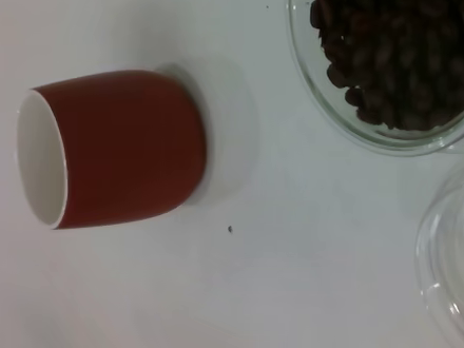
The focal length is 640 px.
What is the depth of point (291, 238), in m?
0.348
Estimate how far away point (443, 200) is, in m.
0.272
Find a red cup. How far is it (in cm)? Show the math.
Position in the image: (112, 148)
Edges: (18, 163), (204, 132)
Apparent span = √((204 - 18)² + (163 - 132)²) = 189 px
Real span ≈ 11.2 cm
Distance = focal length · real span / apparent span = 640 · 11.2 / 189 = 37.9 cm
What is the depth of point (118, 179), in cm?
35.2
